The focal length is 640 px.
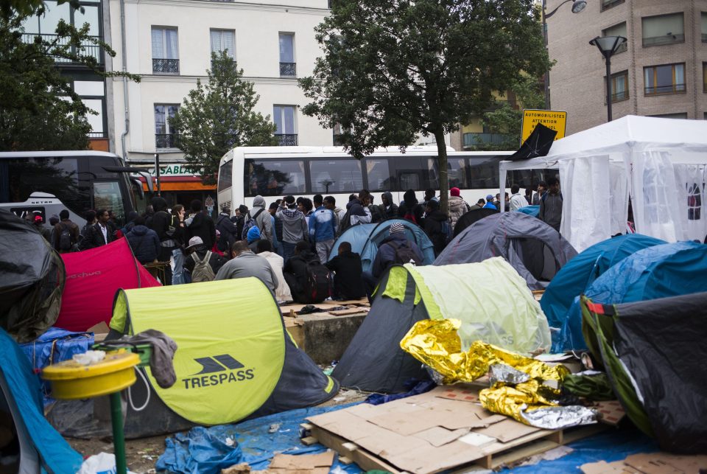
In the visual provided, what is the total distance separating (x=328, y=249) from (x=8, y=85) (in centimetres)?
645

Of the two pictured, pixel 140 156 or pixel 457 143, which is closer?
pixel 140 156

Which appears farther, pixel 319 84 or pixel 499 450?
pixel 319 84

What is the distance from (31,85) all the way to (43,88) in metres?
0.54

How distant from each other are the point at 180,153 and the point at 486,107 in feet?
59.9

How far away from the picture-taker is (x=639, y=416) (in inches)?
193

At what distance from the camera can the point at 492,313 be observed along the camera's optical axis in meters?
7.13

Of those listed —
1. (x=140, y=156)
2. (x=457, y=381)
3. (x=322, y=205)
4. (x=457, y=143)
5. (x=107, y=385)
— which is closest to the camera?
(x=107, y=385)

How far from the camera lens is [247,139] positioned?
25.2 metres

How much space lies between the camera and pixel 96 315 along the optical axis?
8.05m

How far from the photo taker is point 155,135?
28672 mm

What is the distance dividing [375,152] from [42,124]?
1106 cm

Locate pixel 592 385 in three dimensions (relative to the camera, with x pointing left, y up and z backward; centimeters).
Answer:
(-208, -129, -560)

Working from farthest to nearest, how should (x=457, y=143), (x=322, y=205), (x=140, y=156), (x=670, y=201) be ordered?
1. (x=457, y=143)
2. (x=140, y=156)
3. (x=322, y=205)
4. (x=670, y=201)

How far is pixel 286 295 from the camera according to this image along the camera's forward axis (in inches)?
380

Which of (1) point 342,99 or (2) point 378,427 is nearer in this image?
(2) point 378,427

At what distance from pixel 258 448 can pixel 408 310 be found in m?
2.25

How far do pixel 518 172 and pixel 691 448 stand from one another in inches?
776

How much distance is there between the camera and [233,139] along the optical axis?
25047 millimetres

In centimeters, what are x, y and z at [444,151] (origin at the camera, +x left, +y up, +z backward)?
(-189, 178, -1335)

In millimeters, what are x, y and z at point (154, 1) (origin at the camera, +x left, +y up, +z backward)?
(8844, 10462, -28516)

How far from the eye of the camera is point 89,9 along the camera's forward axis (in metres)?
27.6

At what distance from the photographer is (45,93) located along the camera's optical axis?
13.1m
